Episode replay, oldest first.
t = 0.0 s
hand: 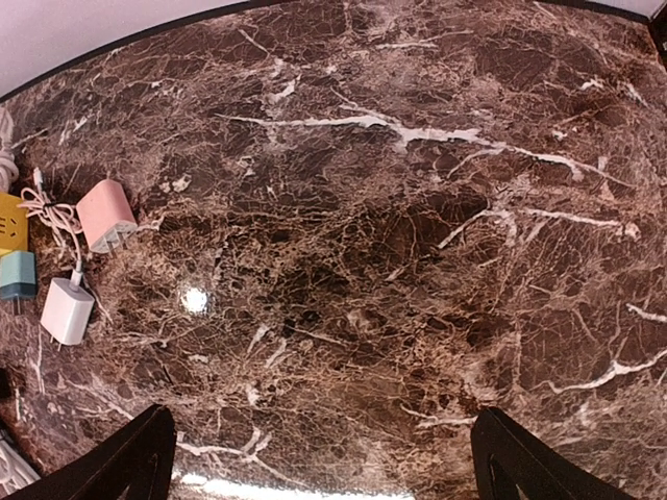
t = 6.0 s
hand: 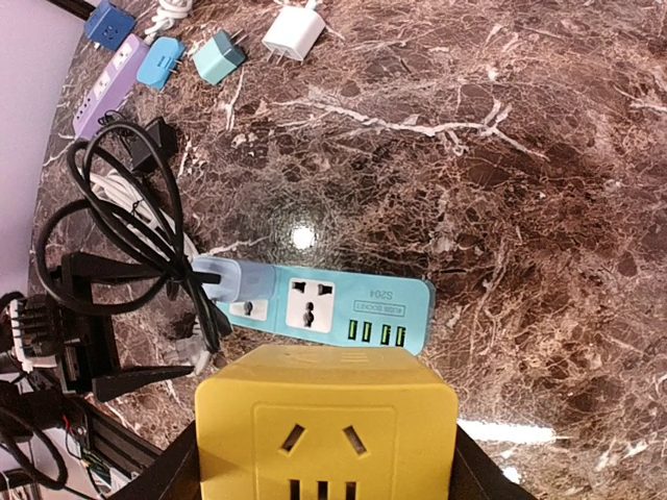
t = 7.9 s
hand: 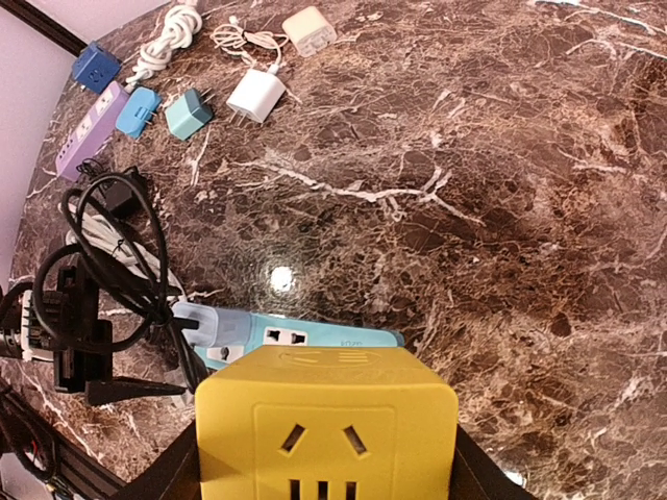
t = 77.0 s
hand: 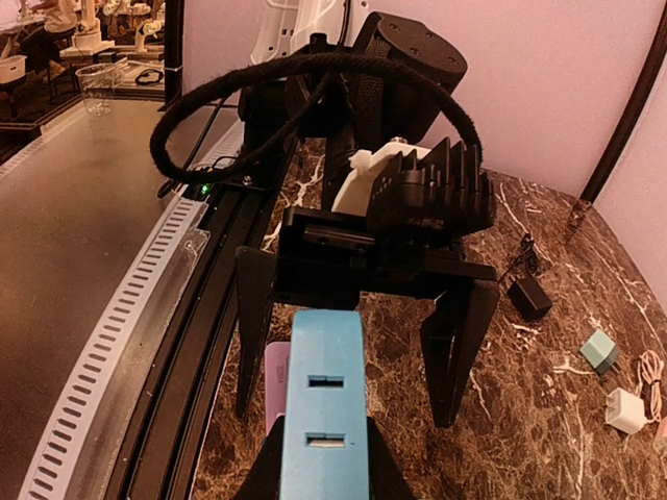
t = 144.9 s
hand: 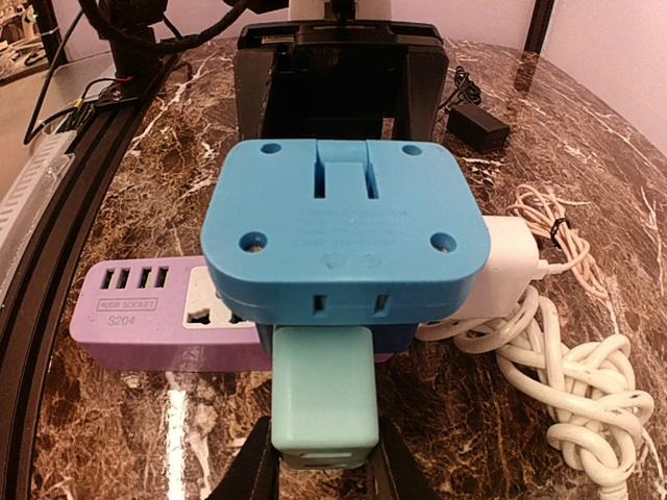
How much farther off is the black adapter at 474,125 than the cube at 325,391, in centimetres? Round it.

21 cm

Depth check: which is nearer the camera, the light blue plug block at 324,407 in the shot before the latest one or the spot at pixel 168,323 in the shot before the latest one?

the light blue plug block at 324,407 in the shot before the latest one

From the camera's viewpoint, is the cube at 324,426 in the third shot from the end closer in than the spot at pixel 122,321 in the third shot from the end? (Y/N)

Y

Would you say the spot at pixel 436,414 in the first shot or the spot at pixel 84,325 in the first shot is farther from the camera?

the spot at pixel 84,325 in the first shot

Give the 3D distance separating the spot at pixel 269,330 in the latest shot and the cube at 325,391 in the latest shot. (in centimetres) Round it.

2 cm

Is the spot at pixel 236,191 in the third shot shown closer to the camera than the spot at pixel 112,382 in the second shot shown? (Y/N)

N

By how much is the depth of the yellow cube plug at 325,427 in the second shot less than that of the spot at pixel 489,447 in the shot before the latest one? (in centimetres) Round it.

18 cm

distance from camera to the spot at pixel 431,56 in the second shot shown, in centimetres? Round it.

25 cm

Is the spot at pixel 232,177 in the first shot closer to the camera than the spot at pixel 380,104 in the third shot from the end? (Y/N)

Y

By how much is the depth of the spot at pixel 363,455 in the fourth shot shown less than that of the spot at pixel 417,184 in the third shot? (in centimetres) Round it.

20 cm

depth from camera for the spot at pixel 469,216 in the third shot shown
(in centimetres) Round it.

25 cm

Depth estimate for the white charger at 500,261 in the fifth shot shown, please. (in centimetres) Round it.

11 cm

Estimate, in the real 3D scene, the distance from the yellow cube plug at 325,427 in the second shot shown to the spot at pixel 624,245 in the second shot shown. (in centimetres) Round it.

23 cm

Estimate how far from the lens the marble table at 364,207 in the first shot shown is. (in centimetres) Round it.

23 cm

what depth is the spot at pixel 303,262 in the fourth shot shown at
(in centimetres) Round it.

18 cm

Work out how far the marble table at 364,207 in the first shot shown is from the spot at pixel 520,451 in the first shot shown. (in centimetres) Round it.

18 cm

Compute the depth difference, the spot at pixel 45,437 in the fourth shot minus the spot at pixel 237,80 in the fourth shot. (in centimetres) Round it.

10 cm

